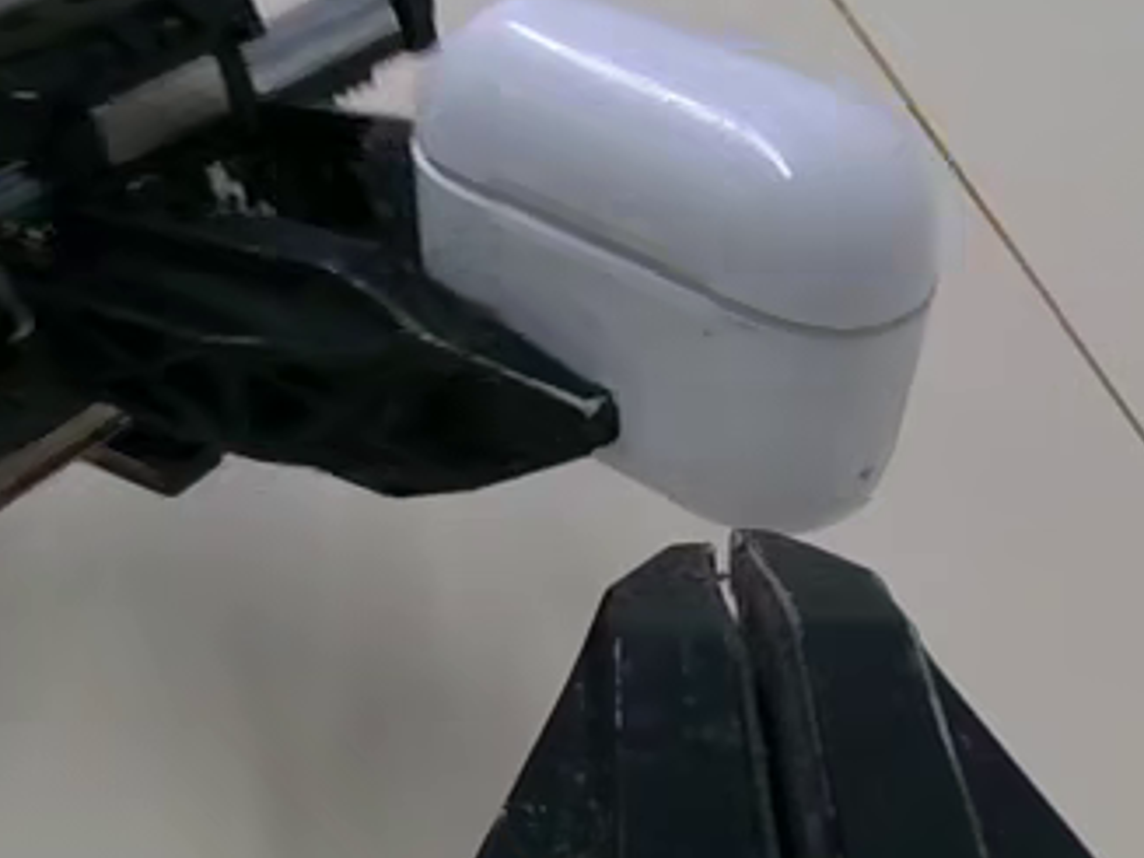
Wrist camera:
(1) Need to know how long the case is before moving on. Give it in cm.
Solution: About 4.8 centimeters.
